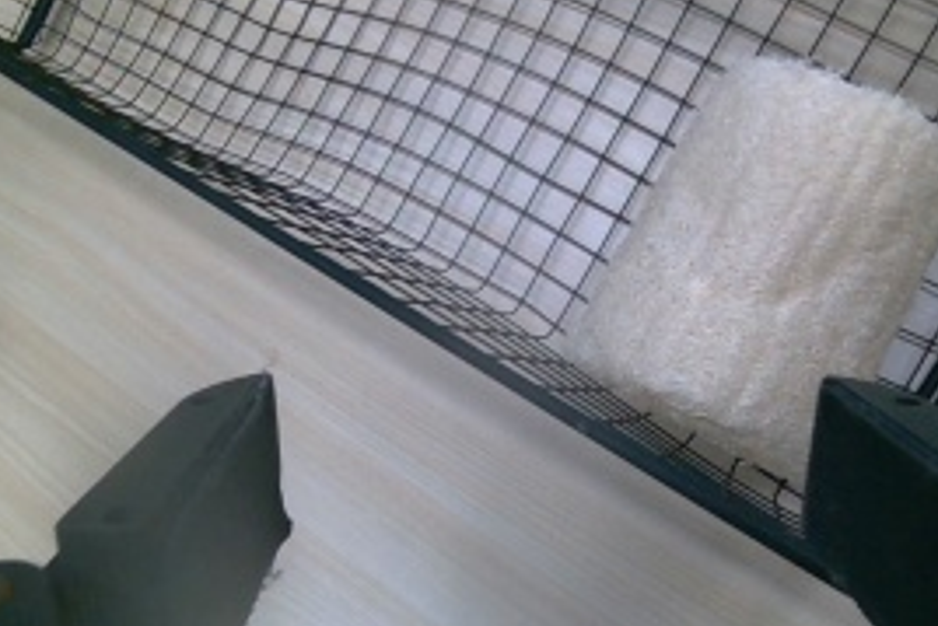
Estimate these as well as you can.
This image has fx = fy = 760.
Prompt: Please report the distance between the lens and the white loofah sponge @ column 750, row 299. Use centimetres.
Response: 15.1

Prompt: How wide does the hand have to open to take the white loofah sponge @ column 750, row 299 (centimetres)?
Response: 5.7

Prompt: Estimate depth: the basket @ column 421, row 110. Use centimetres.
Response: 25.2

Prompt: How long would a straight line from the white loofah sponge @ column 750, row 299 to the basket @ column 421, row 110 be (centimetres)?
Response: 14.4

